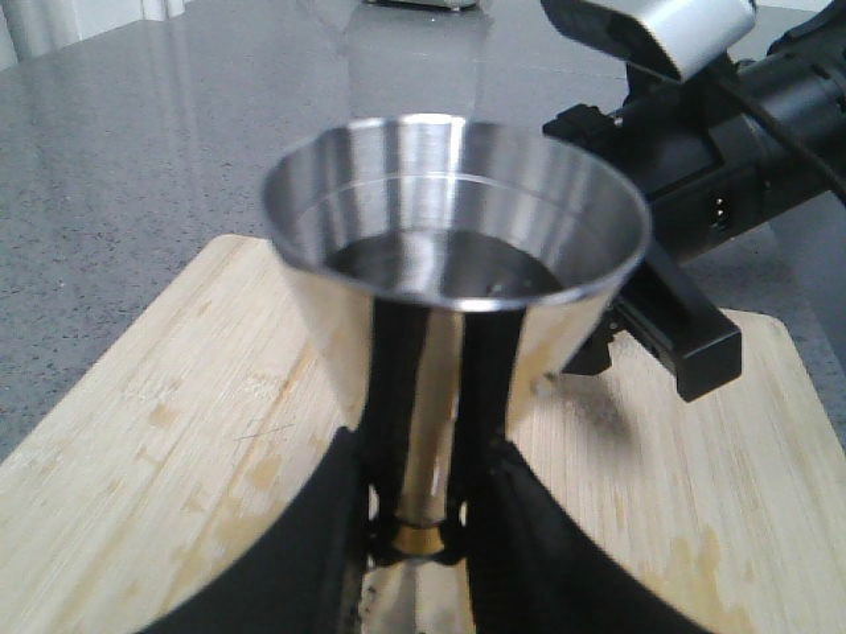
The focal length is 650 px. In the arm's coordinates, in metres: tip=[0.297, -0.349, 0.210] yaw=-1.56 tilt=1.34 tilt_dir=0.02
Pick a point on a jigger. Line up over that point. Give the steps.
Jigger: pixel (454, 250)
Spot straight below the gripper: (421, 475)
Error right in the picture ≈ 0.004 m
Error up in the picture ≈ 0.012 m
Picture right, in the arm's axes = (cos(yaw), sin(yaw)) = (cos(-1.56), sin(-1.56)) = (0.011, -1.000)
Picture up, in the arm's axes = (-sin(yaw), cos(yaw)) = (1.000, 0.011)
Move = error right · picture right + error up · picture up = 0.004 · (0.011, -1.000) + 0.012 · (1.000, 0.011) = (0.012, -0.004) m
Goal = tip + move = (0.297, -0.349) + (0.012, -0.004) = (0.309, -0.353) m
Length of the move = √(0.012² + (-0.004)²) = 0.013 m
Lined up to begin with (within 0.02 m)? 0.013 < 0.02, so yes
